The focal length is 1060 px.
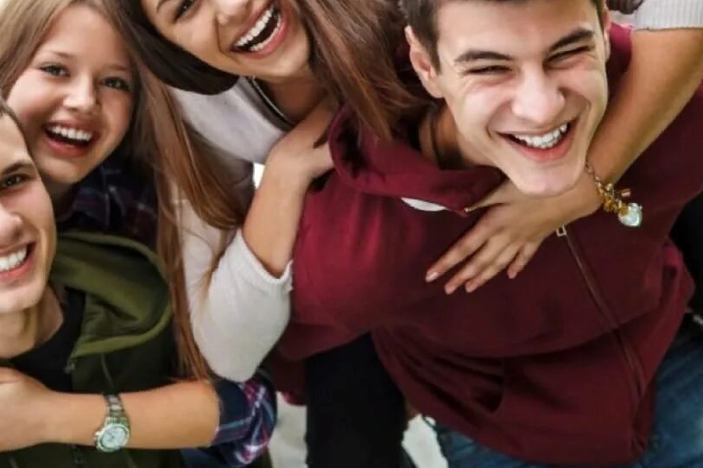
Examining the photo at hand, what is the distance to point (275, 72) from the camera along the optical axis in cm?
224

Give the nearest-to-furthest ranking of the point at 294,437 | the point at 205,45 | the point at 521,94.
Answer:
1. the point at 521,94
2. the point at 205,45
3. the point at 294,437

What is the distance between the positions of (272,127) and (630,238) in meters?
0.82

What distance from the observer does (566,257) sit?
2.19 m

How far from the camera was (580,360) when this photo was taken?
2.34 metres

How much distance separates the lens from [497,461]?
8.41ft

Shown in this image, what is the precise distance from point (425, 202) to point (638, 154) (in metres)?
0.43

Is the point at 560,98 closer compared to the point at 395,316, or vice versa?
the point at 560,98

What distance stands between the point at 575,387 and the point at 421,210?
0.56 meters

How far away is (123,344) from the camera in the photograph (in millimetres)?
2372

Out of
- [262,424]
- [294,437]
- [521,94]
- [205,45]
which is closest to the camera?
[521,94]

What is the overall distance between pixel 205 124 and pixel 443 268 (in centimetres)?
68

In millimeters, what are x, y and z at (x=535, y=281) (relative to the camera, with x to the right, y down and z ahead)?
(380, 97, 2204)

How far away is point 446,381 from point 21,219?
1.01 metres

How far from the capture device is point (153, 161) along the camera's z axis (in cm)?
258

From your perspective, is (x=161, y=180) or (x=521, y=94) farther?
(x=161, y=180)

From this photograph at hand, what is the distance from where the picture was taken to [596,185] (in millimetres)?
2080

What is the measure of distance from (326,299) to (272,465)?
3.69ft

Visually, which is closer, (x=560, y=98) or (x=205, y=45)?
(x=560, y=98)

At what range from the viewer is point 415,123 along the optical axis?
2148 mm

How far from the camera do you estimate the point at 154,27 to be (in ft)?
7.54

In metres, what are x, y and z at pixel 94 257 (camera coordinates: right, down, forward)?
(-0.60, 0.06, 2.48)

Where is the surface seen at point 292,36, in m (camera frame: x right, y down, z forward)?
(-0.12, -0.41, 2.23)
